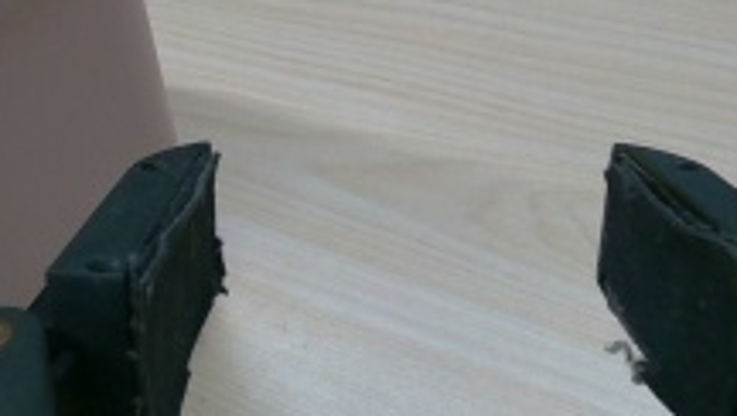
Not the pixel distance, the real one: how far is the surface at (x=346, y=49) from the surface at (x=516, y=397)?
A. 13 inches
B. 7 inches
B. 7 inches
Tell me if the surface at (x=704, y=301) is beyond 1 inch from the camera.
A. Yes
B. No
A. Yes
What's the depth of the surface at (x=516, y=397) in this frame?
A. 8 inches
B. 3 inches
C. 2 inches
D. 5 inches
A. 8 inches
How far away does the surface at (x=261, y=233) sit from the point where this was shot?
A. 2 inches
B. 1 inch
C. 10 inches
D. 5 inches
C. 10 inches
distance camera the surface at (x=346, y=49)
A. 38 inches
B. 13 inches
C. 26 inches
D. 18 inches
B. 13 inches
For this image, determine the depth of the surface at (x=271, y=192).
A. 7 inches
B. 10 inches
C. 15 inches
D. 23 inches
B. 10 inches
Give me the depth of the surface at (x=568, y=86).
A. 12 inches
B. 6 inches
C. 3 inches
A. 12 inches
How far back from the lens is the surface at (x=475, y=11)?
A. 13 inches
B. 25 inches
A. 13 inches
